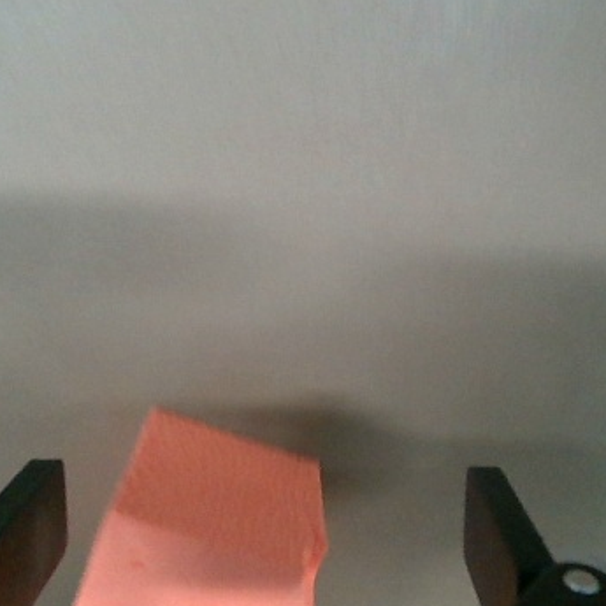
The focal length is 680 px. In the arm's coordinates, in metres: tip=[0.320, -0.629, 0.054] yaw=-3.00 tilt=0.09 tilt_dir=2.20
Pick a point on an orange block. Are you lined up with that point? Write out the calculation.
Orange block: at (211, 538)
Going straight down, the gripper lands at: (268, 442)
Gap right in the picture ≈ -0.013 m
Gap up in the picture ≈ -0.003 m
Picture right, in the arm's axes = (cos(yaw), sin(yaw)) = (cos(-3.00), sin(-3.00)) = (-0.990, -0.141)
Picture up, in the arm's axes = (-sin(yaw), cos(yaw)) = (0.141, -0.990)
Move = gap right · picture right + gap up · picture up = -0.013 · (-0.990, -0.141) + (-0.003) · (0.141, -0.990) = (0.012, 0.005) m
New position = tip + move = (0.320, -0.629) + (0.012, 0.005) = (0.332, -0.624) m
Distance to move = √(0.012² + 0.005²) = 0.013 m
Lined up (within 0.02 m)? 0.013 < 0.02, so yes
